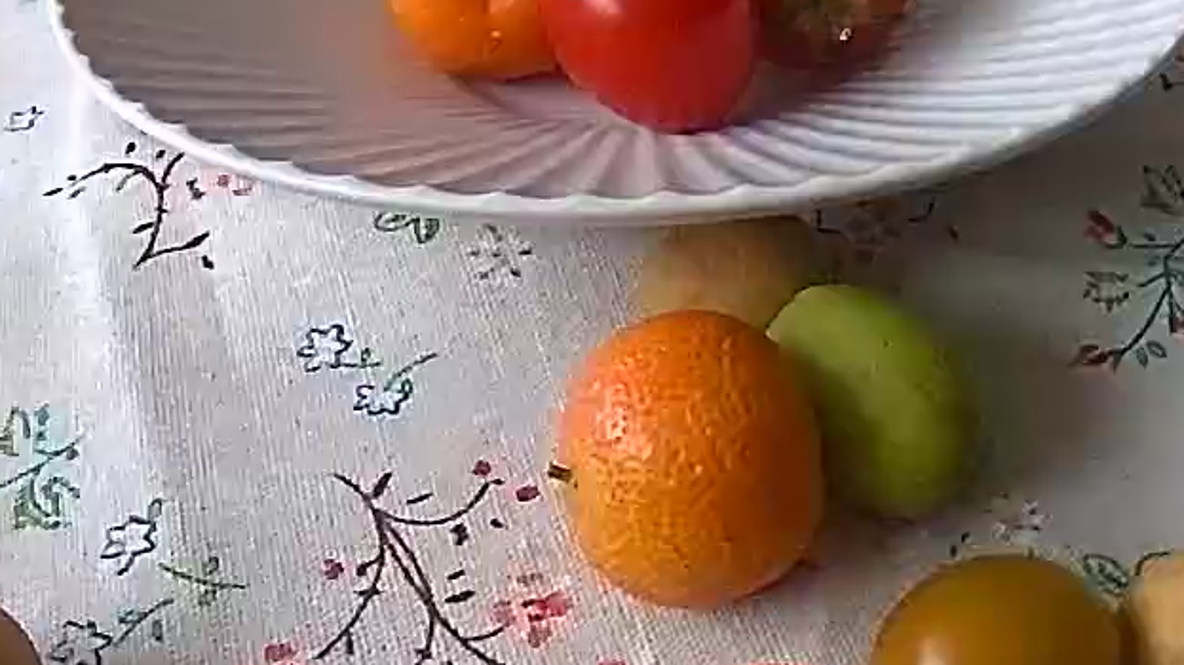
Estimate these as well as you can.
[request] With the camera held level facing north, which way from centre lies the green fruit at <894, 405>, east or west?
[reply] east
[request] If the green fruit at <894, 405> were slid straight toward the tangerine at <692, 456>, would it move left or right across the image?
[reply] left
